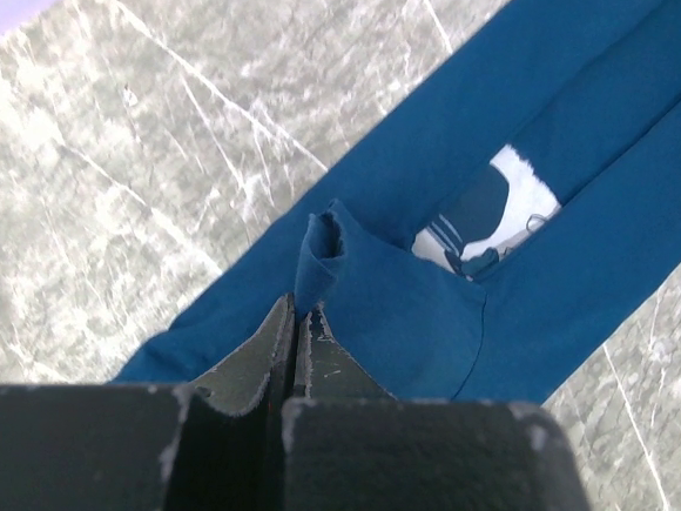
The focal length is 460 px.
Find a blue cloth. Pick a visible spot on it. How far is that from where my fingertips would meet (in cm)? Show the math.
Where the fingertips would meet: pixel (301, 310), depth ≈ 14.9 cm
Blue cloth: pixel (578, 75), depth ≈ 36.4 cm
Ahead = object depth - fingertip depth = 36.4 - 14.9 = 21.5 cm
Right of the fingertips ≈ 21.3 cm
Down from the fingertips ≈ -16.1 cm
Distance = √(ahead² + right² + down²) = √(21.5² + 21.3² + (-16.1)²) = 34.3 cm
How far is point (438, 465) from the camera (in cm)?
3.1
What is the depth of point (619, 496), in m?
0.341
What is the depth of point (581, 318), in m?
0.344
